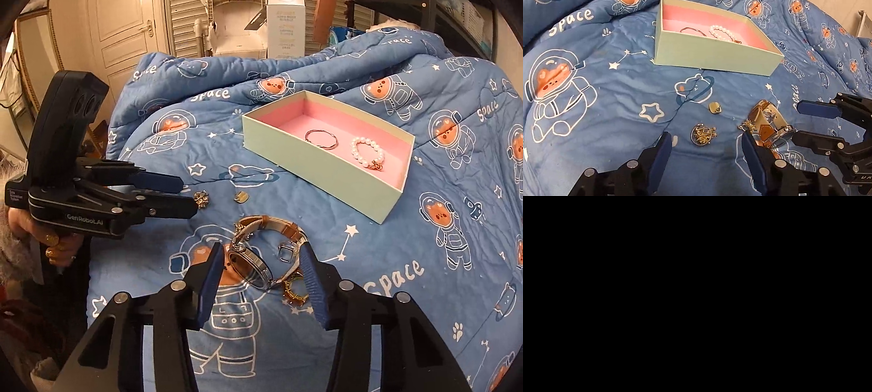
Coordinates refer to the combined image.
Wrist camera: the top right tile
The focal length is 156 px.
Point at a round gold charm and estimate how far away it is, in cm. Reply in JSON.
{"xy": [703, 134], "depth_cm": 14.1}
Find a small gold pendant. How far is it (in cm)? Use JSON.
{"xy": [715, 107], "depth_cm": 17.3}
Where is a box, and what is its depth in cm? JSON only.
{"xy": [712, 51], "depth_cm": 19.5}
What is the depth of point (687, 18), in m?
0.294
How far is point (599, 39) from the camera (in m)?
0.167
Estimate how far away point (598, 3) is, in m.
0.169
